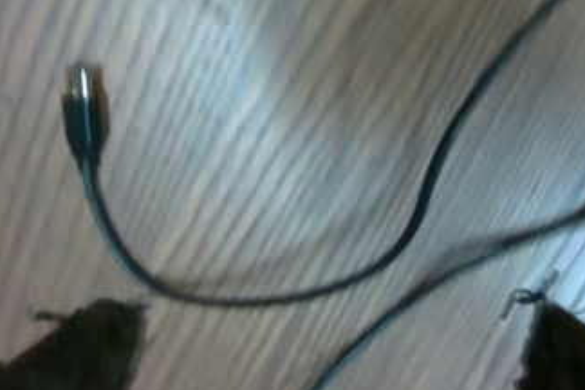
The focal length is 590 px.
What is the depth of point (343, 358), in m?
0.290
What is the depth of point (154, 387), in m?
0.290
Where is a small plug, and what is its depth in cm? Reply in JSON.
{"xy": [83, 98], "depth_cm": 26.1}
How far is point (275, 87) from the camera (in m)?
0.265
